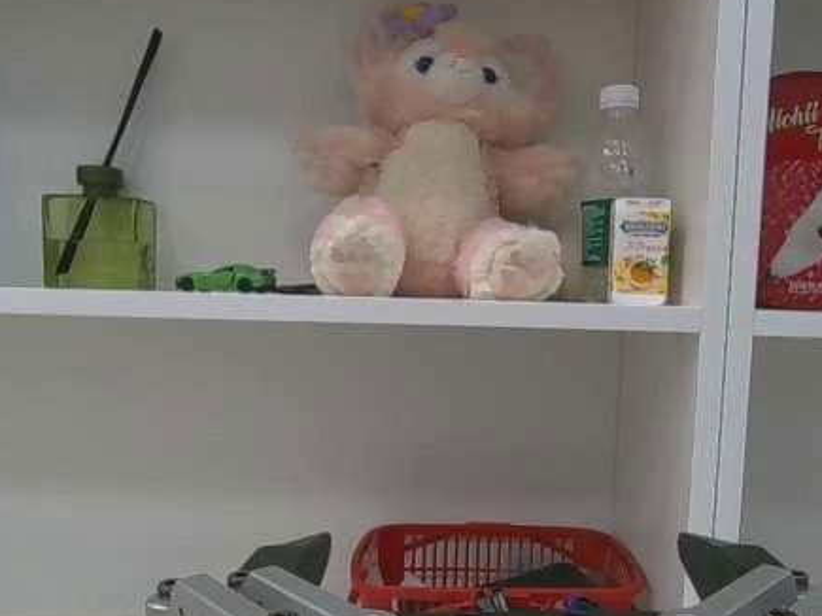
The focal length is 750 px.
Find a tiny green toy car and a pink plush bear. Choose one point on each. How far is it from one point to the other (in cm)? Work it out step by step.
Tiny green toy car: pixel (235, 276), depth ≈ 60.7 cm
Pink plush bear: pixel (446, 163), depth ≈ 62.4 cm
Gap across the image ≈ 19.8 cm
Depth gap = 62.4 - 60.7 = 1.7 cm
Total distance = √(gap across the image² + depth gap²) = √(19.8² + 1.7²) = 19.9 cm
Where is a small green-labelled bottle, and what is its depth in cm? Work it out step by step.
Location: (97, 233)
Edge pixels: (44, 226), (155, 226)
Span in the image = 155 - 44 = 111 px
Real span ≈ 10.0 cm
Depth = focal length · real span / span in the image = 750 · 10.0 / 111 = 67.6 cm
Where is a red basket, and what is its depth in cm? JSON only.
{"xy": [409, 565], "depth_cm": 75.8}
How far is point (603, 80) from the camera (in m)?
0.728
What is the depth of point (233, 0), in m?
0.713
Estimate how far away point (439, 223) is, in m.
0.608
